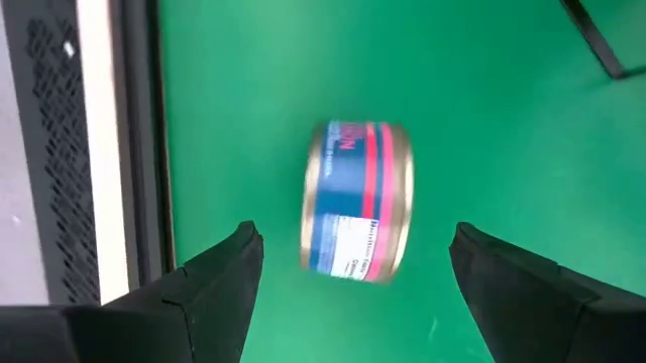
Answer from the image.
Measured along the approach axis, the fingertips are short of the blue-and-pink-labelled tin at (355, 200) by 3cm.
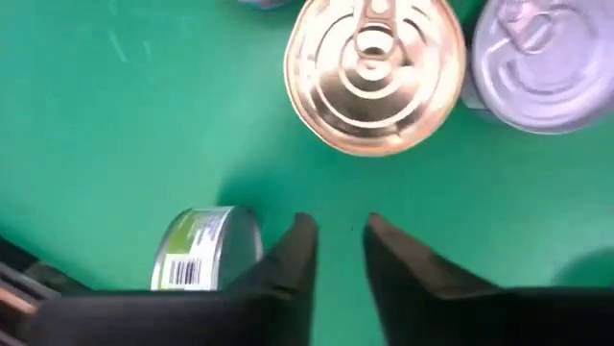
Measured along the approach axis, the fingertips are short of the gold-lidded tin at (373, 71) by 6cm.
